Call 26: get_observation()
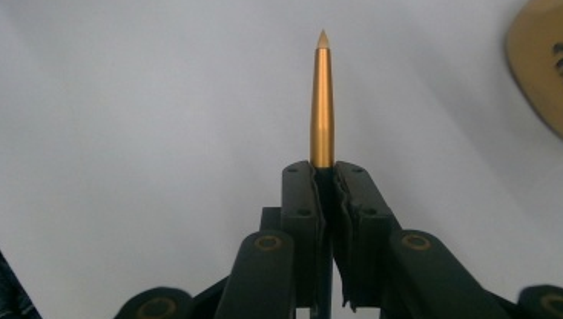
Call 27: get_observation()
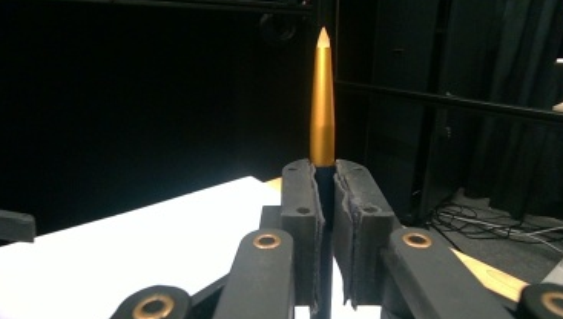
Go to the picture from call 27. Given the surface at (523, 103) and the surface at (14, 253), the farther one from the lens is the surface at (523, 103).
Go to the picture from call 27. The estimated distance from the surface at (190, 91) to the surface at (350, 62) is 30.0 in.
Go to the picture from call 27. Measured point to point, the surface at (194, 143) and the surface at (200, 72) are 8.2 in apart.
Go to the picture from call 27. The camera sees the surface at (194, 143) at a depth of 40.0 in.
